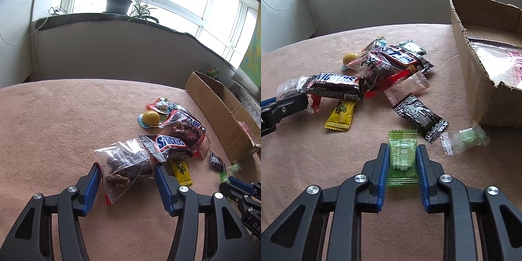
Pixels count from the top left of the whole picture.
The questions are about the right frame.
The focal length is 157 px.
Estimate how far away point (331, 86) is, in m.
0.157
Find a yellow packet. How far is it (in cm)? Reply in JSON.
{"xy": [340, 116], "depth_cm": 15.9}
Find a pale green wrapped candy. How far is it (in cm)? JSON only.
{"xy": [466, 140], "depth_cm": 12.7}
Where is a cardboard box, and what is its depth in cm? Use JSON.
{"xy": [476, 71], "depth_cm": 11.3}
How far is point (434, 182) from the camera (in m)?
0.076
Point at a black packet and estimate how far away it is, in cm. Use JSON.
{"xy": [420, 116], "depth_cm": 14.5}
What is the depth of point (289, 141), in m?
0.151
